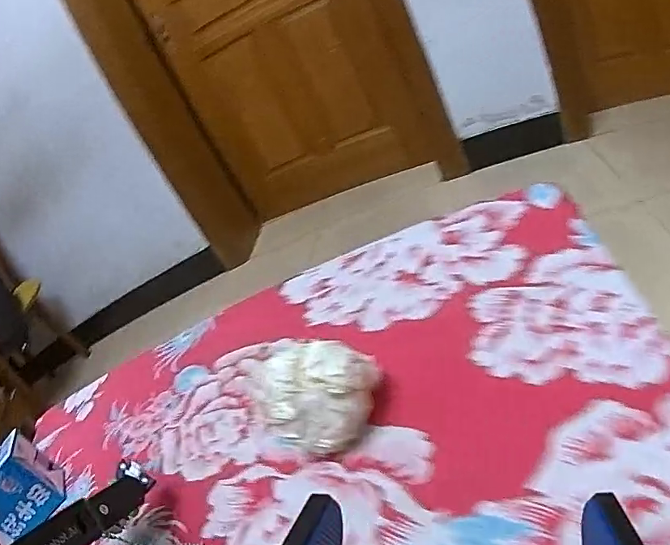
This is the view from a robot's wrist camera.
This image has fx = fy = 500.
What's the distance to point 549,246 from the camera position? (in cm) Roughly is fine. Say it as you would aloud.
twenty-eight centimetres

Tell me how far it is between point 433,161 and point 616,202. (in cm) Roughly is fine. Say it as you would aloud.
eighty centimetres

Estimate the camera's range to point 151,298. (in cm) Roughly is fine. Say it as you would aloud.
two hundred six centimetres

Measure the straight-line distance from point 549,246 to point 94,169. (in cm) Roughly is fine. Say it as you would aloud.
one hundred eighty-four centimetres

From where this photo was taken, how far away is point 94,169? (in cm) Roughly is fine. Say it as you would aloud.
one hundred seventy-three centimetres

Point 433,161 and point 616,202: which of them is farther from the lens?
point 433,161

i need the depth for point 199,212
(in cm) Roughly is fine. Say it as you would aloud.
one hundred eighty-three centimetres

